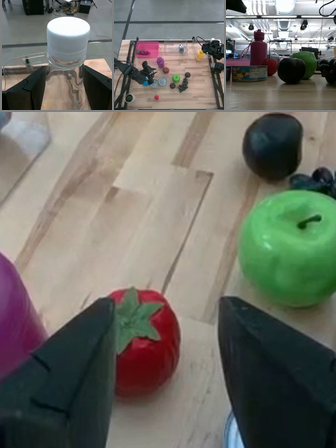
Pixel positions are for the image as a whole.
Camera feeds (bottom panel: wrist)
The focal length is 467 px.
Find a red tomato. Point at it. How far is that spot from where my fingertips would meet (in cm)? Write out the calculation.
Where the fingertips would meet: at (170, 313), depth ~ 11.0 cm
Red tomato: at (141, 339), depth ~ 27.3 cm
Forward = object depth - fingertip depth = 27.3 - 11.0 = 16.3 cm
Right of the fingertips ~ -0.2 cm
Down from the fingertips ~ 4.4 cm
Distance = sqrt(forward**2 + right**2 + down**2) = sqrt(16.3**2 + (-0.2)**2 + 4.4**2) = 16.9 cm
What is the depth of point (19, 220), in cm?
42.8
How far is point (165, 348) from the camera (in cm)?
28.0
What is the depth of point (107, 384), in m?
0.086
